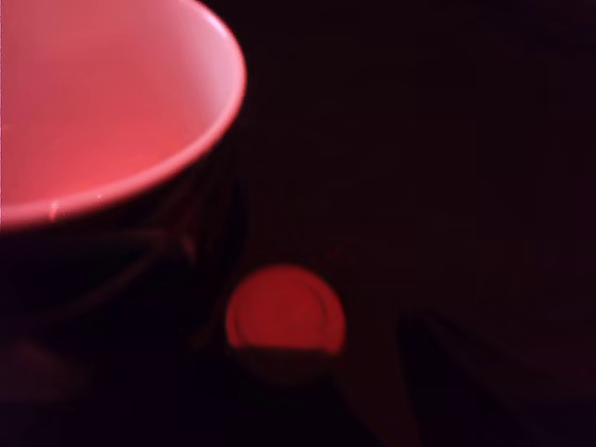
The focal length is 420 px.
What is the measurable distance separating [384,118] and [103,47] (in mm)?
133

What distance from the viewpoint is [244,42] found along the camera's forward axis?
23.3 centimetres

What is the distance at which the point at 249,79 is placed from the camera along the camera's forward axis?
21.4cm

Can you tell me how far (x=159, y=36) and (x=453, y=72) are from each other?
7.28 inches

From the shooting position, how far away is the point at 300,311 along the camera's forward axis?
4.32 inches

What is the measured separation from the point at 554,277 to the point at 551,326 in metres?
0.022

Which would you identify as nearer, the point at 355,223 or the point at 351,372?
the point at 351,372

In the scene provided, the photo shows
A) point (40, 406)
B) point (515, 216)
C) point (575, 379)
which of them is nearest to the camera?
point (40, 406)

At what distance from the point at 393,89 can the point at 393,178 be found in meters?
0.066

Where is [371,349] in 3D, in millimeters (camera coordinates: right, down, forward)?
(22, 39, 134)

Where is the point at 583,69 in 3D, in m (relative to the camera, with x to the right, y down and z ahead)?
(0.179, -0.100, 0.266)

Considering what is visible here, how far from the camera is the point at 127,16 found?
0.111 metres

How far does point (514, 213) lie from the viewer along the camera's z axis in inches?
7.10

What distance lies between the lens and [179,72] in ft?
0.374

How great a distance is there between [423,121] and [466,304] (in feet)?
0.334

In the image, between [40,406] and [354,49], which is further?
[354,49]

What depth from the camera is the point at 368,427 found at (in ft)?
0.394

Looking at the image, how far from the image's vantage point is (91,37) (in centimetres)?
11.4

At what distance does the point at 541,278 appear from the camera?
6.34 inches

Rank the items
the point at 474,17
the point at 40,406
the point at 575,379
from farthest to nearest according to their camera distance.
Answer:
the point at 474,17 > the point at 575,379 > the point at 40,406

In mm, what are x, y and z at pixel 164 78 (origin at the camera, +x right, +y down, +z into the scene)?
(-38, -42, 118)
